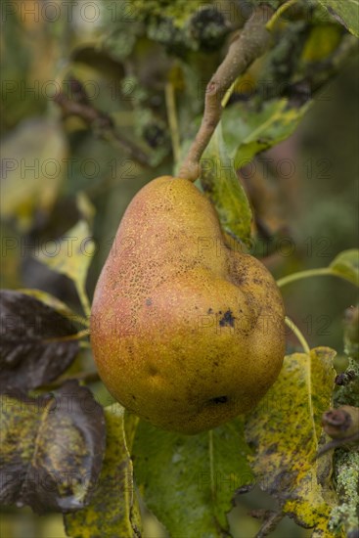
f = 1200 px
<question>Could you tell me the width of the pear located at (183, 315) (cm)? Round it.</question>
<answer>Around 6 centimetres, I'd say.</answer>
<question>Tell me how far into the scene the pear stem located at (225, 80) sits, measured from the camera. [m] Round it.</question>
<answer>Roughly 0.43 metres from the viewpoint.</answer>
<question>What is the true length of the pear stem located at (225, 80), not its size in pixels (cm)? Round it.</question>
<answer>Roughly 7 centimetres.</answer>
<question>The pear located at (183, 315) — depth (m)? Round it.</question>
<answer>Around 0.39 metres.</answer>
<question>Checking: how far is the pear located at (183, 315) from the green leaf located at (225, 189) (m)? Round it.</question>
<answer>About 0.07 metres, straight-line.</answer>
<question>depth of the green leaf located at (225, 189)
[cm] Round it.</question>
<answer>The camera is 45 centimetres from the green leaf located at (225, 189).</answer>
